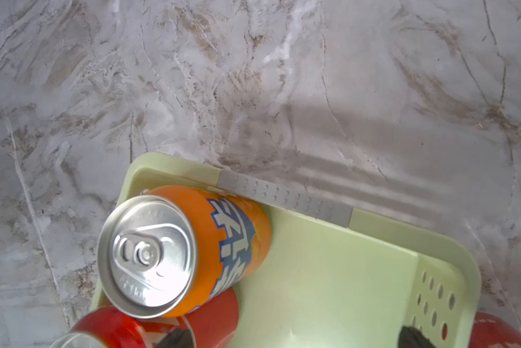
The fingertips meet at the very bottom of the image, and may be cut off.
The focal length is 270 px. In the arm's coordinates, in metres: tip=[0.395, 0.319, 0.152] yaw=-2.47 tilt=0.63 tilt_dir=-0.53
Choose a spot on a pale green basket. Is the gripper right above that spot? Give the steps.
Pale green basket: at (355, 275)
Going straight down, the gripper lands at: (336, 275)
Gap right in the image ≈ 0.015 m
Gap up in the image ≈ 0.001 m
Image right, in the arm's axes = (cos(yaw), sin(yaw)) = (cos(-2.47), sin(-2.47)) = (-0.783, -0.622)
Image up, in the arm's axes = (-sin(yaw), cos(yaw)) = (0.622, -0.783)
Move = gap right · image right + gap up · image up = 0.015 · (-0.783, -0.622) + 0.001 · (0.622, -0.783) = (-0.011, -0.010) m
Target = tip + move = (0.395, 0.319) + (-0.011, -0.010) = (0.384, 0.309) m
Distance to move = √((-0.011)² + (-0.010)²) = 0.015 m
Lined up (within 0.02 m)? 0.015 < 0.02, so yes
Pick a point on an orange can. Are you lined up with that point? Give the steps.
Orange can: at (185, 240)
Going straight down, the gripper lands at: (336, 275)
Gap right in the image ≈ -0.058 m
Gap up in the image ≈ 0.031 m
Image right, in the arm's axes = (cos(yaw), sin(yaw)) = (cos(-2.47), sin(-2.47)) = (-0.783, -0.622)
Image up, in the arm's axes = (-sin(yaw), cos(yaw)) = (0.622, -0.783)
Move = gap right · image right + gap up · image up = -0.058 · (-0.783, -0.622) + 0.031 · (0.622, -0.783) = (0.065, 0.012) m
Target = tip + move = (0.395, 0.319) + (0.065, 0.012) = (0.460, 0.331) m
Distance to move = √(0.065² + 0.012²) = 0.066 m
Lined up (within 0.02 m)? 0.066 ≥ 0.02, so no
